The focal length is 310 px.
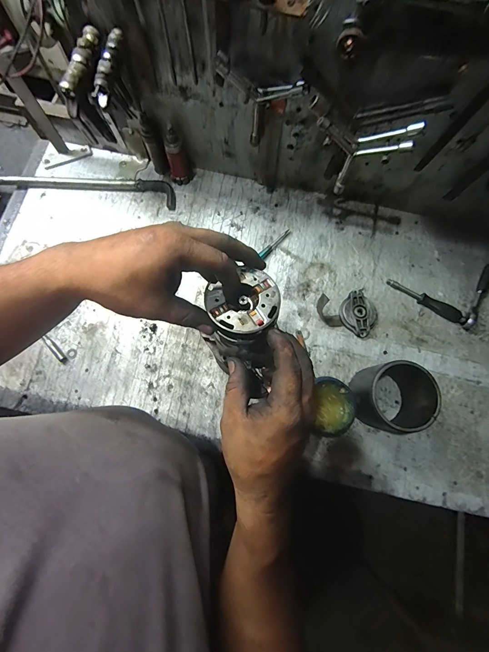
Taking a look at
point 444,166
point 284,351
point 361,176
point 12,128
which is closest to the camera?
point 284,351

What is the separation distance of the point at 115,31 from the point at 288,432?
581mm

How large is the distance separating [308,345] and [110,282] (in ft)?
1.42

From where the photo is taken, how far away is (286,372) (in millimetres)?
276

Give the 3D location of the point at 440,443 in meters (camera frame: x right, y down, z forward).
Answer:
(0.359, 0.214, 0.572)

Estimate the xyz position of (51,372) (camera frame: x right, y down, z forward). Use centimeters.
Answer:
(-36.7, 8.8, 59.3)

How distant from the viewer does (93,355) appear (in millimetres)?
601

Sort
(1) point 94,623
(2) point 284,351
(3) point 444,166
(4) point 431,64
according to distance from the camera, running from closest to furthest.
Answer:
(1) point 94,623
(2) point 284,351
(4) point 431,64
(3) point 444,166

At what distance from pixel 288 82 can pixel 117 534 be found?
58.5 cm

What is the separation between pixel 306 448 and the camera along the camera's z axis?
56.7 centimetres

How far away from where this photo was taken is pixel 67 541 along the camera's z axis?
0.699ft

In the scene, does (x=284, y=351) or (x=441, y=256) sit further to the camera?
(x=441, y=256)

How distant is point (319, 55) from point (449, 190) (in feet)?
1.15

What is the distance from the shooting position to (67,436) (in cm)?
29.8

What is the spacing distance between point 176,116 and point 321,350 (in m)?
0.52

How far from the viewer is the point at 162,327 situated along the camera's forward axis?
24.17 inches

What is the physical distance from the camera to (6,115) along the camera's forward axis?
74.9 cm

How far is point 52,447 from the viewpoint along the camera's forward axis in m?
0.27

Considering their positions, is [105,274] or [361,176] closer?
[105,274]

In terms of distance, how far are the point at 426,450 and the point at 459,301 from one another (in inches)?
11.94

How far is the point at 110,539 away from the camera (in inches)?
9.11

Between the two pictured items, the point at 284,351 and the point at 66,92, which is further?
the point at 66,92

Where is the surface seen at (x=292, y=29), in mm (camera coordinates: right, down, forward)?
(63, -386, 407)
